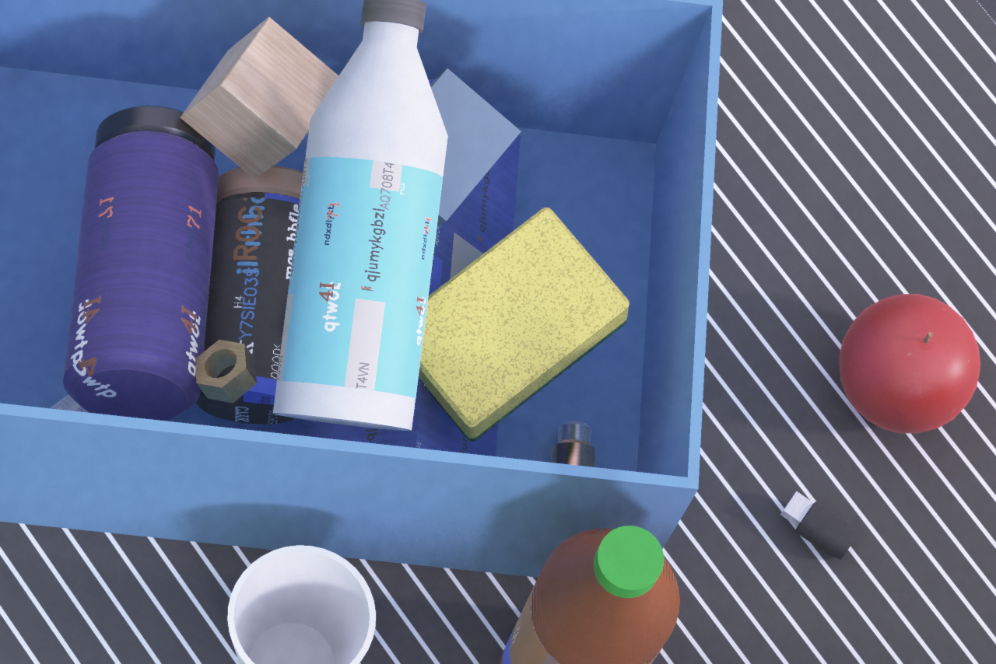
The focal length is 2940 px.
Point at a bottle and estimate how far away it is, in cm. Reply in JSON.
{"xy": [598, 602], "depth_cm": 133.6}
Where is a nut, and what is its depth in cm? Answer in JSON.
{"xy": [219, 362], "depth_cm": 141.8}
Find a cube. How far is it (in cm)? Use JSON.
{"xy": [261, 98], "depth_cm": 143.5}
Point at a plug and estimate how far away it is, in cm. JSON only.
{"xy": [819, 525], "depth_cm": 154.3}
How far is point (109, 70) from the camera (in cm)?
159.0
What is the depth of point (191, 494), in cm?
144.2
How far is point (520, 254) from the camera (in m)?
1.446
